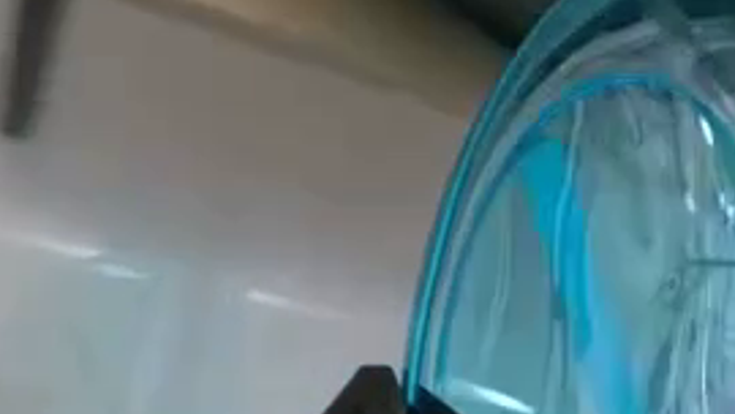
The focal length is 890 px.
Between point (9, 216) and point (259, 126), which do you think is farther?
point (259, 126)

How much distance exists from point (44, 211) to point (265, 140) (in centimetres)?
9.1

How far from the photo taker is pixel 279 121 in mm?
357

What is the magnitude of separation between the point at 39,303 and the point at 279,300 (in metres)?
0.092

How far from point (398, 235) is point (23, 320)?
0.157 m

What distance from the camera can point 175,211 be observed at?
331 millimetres

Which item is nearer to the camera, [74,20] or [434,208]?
[74,20]

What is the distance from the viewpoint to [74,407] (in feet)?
0.991

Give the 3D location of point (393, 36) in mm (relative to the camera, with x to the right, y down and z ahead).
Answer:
(6, -41, 218)

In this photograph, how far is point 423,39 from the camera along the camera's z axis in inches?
8.76

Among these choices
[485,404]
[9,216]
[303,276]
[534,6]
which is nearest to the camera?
[485,404]

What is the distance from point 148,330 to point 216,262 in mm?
37

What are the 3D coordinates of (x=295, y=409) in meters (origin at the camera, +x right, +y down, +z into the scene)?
(-0.029, 0.080, 0.343)

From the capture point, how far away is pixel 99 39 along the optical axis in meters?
0.326

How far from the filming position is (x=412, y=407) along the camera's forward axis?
0.306 feet

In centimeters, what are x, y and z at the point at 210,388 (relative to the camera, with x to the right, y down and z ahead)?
(-5.9, 6.8, 32.7)

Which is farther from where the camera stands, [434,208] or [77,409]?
[434,208]

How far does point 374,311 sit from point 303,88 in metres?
0.096

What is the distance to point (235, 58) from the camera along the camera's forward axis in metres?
0.352

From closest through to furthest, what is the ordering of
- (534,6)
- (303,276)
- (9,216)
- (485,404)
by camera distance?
(485,404) < (534,6) < (9,216) < (303,276)

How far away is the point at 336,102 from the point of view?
0.371 m

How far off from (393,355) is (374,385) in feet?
0.892

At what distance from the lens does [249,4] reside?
0.201 meters
